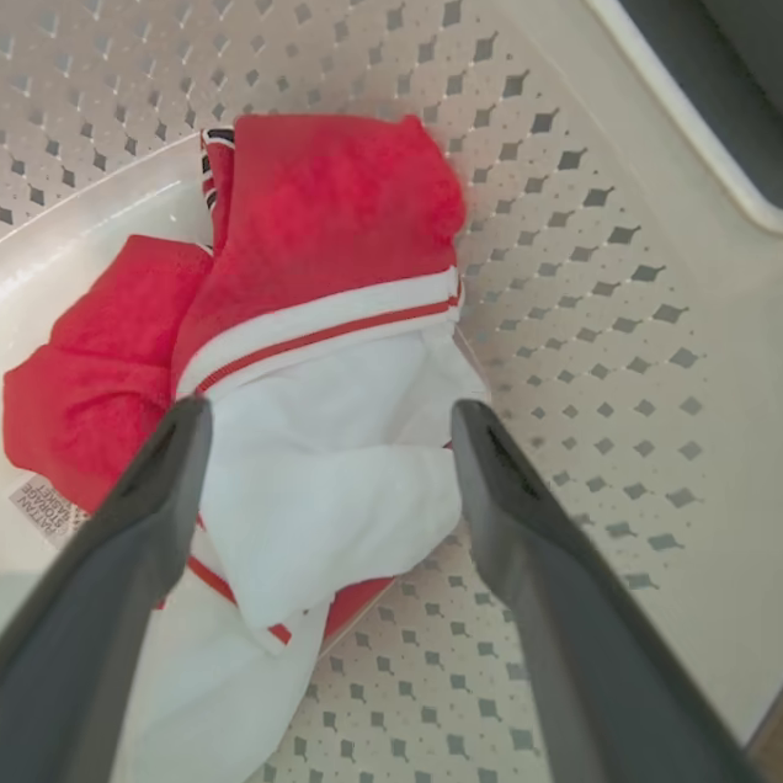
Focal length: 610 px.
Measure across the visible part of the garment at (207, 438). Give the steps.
Physical size: about 14.2 cm
Opposite edges: (59, 320), (386, 582)
Apparent size = sqrt((386 - 59)^2 + (582 - 320)^2) = 419 px
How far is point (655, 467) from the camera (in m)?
0.183
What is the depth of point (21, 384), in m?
0.201
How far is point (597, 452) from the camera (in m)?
0.205
